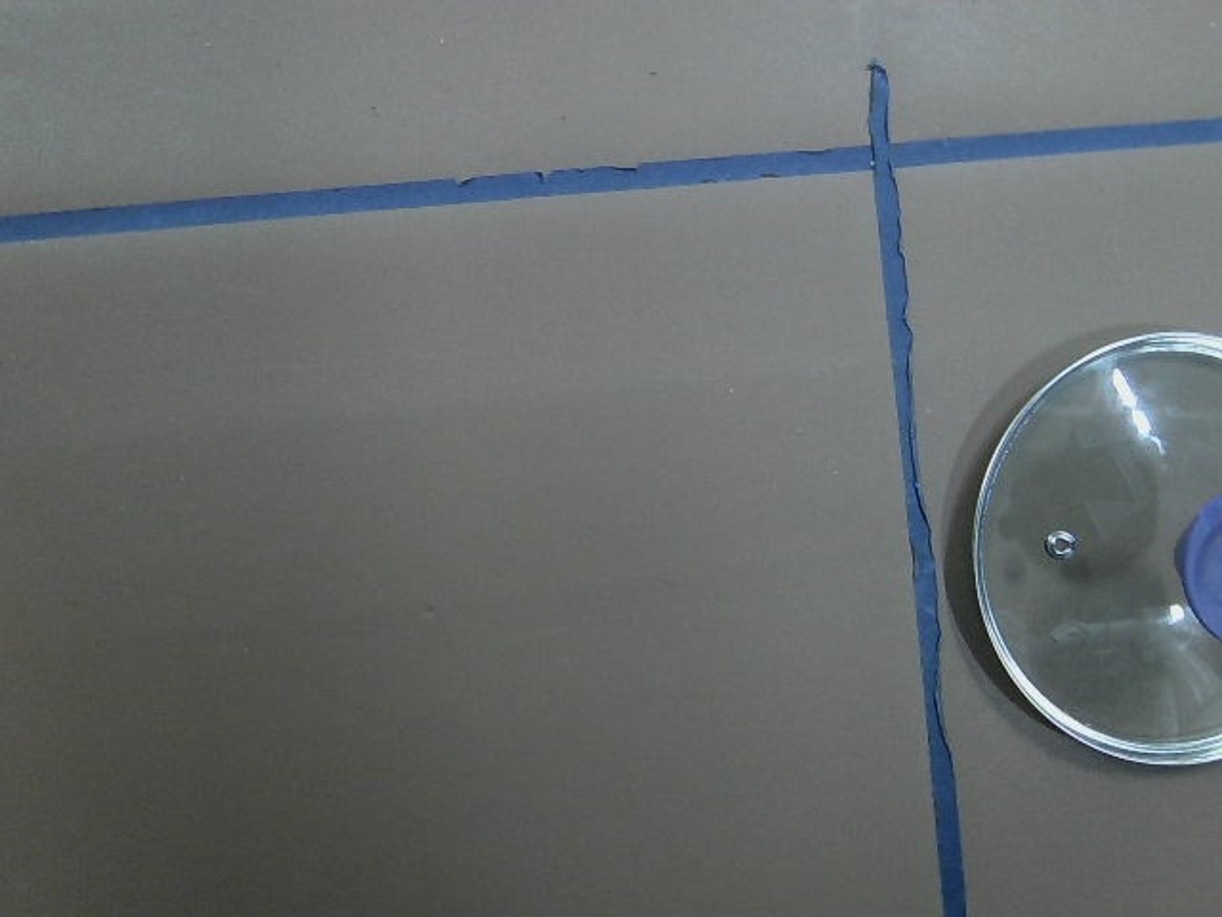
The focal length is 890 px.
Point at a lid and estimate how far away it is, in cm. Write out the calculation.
Pixel: (1096, 543)
Edge pixels: (1097, 352), (1097, 747)
Size in pixels = 747 − 352 = 395 px
Actual size ≈ 15.6 cm
Distance = focal length × actual size ÷ size in pixels = 890 × 15.6 ÷ 395 = 35.1 cm
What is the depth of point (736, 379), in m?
0.348
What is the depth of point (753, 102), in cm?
34.8
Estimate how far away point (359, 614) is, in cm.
33.8
